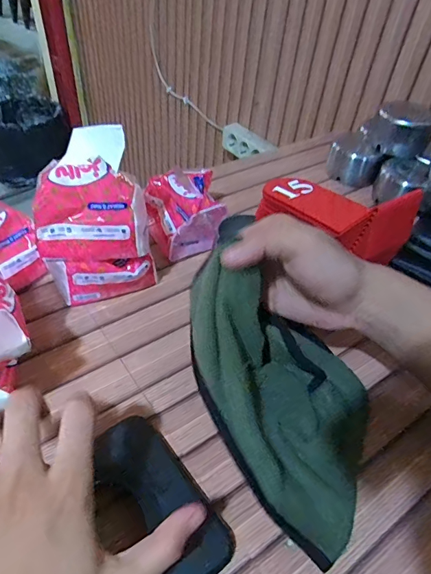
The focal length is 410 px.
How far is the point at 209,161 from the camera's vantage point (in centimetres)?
116.3

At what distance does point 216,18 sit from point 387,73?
18.67 inches

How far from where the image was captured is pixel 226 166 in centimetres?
105.7

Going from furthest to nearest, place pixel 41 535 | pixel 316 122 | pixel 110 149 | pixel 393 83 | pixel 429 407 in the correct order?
pixel 316 122
pixel 393 83
pixel 110 149
pixel 429 407
pixel 41 535

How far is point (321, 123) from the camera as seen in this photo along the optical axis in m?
0.824

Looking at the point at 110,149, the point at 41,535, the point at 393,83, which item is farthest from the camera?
the point at 393,83

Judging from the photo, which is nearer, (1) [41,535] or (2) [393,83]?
(1) [41,535]

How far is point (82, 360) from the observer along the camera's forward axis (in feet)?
1.222

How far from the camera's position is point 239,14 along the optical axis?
0.891 meters

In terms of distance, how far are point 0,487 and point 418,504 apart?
288 millimetres

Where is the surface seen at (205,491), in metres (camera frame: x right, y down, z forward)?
(-0.007, 0.153, 0.299)

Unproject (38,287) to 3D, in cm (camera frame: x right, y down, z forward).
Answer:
(-18.7, 0.0, 42.6)

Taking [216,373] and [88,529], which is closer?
[88,529]

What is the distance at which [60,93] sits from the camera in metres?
1.777

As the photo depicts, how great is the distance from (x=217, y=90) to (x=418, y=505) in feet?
3.265

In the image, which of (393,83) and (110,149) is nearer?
(110,149)

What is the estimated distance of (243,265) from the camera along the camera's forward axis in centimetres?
29.0

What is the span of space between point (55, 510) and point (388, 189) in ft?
1.799

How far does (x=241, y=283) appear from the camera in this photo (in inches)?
11.68

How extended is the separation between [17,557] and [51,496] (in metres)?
0.028

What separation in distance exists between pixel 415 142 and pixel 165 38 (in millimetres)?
836

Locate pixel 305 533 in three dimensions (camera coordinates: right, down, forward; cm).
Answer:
(6.0, 16.3, 26.6)

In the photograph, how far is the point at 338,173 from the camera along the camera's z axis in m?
0.626
